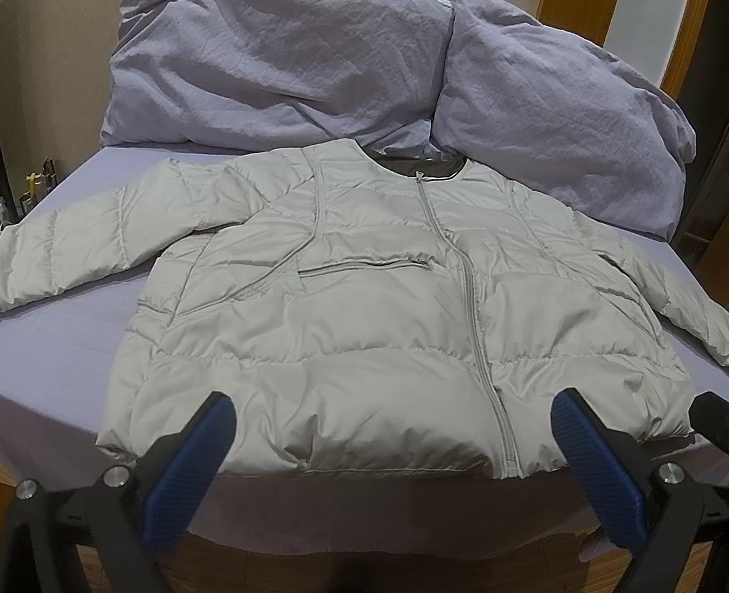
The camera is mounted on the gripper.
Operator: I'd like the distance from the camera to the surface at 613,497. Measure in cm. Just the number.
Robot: 6.5
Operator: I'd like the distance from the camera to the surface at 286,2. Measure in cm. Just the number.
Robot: 45.4
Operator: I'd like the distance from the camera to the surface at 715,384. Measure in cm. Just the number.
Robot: 33.9
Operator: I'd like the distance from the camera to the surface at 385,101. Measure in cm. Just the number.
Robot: 56.5
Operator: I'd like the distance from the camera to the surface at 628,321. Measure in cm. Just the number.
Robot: 34.5
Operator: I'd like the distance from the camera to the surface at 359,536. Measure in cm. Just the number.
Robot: 27.7
